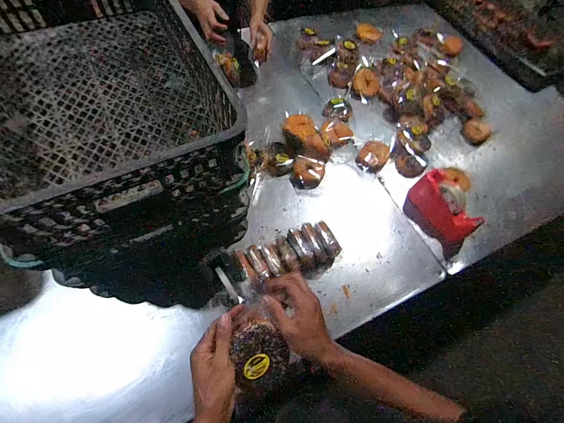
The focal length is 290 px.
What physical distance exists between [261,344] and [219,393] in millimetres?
83

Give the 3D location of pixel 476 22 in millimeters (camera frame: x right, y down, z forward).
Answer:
(746, -726, 1095)

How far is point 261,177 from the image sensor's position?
84.3 centimetres

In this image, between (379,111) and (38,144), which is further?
(379,111)

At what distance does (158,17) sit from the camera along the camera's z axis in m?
0.715

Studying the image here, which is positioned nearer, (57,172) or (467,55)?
(57,172)

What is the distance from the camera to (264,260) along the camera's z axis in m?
0.651

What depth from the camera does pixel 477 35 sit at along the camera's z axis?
110.3 cm

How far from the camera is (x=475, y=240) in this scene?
783mm

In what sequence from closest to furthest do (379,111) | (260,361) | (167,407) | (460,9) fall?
(260,361) < (167,407) < (379,111) < (460,9)

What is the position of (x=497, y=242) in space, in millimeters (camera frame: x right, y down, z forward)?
(579, 83, 765)

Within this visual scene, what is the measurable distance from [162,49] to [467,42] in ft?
3.771

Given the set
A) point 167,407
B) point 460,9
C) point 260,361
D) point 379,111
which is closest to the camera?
point 260,361

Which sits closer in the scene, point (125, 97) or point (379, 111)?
point (125, 97)

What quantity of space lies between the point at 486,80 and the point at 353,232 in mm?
900

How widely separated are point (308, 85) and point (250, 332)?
0.932 meters

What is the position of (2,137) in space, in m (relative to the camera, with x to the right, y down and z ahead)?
(-0.499, -0.132, 0.509)

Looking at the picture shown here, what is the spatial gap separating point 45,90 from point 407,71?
1.059 metres

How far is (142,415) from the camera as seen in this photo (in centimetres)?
57.5

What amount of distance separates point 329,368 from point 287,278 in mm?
147

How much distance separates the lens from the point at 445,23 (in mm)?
1157

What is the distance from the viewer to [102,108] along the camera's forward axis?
58.9 centimetres

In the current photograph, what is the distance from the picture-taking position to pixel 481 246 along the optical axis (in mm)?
774
